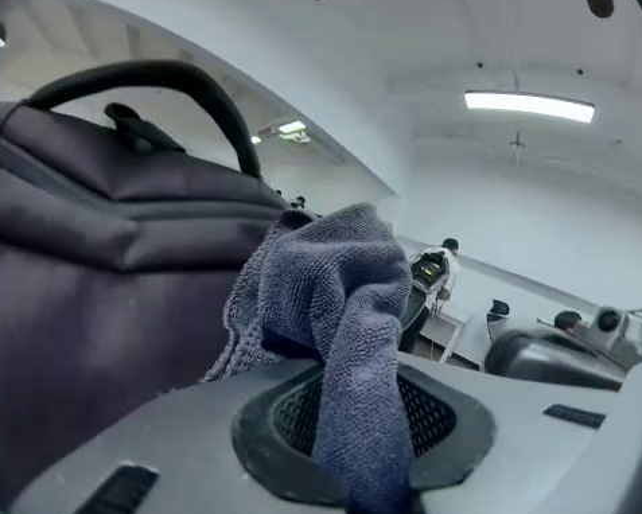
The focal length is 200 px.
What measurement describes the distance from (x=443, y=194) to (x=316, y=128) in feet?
7.094

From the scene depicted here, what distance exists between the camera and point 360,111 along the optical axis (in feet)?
7.018

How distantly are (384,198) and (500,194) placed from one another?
1.902 m

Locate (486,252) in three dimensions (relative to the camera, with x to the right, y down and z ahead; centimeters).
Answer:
(230.5, -5.8, 228.1)

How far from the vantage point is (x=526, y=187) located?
6.119ft

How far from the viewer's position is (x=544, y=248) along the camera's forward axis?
1700 millimetres

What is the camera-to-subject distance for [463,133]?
2229 millimetres

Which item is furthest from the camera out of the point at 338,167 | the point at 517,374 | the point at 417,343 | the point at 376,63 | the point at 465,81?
the point at 338,167

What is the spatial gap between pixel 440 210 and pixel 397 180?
85.1cm

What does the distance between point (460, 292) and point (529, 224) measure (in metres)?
1.402

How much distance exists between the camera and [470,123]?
204.0 cm

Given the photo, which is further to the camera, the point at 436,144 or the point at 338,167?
the point at 338,167

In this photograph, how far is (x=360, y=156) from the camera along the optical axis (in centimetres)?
240.5

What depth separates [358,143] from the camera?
2320 mm

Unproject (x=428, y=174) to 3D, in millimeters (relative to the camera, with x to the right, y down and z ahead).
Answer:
(1769, -1408, 2946)

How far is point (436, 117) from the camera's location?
7.606ft

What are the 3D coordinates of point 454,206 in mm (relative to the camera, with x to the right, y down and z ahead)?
(2014, -783, 2636)

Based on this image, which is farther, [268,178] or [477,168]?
[268,178]

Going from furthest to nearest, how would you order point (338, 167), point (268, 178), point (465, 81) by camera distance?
point (268, 178) → point (338, 167) → point (465, 81)

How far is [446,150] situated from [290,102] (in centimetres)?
262.0

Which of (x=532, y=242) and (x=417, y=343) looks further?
(x=417, y=343)

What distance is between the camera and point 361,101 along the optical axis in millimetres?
2094

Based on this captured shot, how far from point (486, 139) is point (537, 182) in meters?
0.968
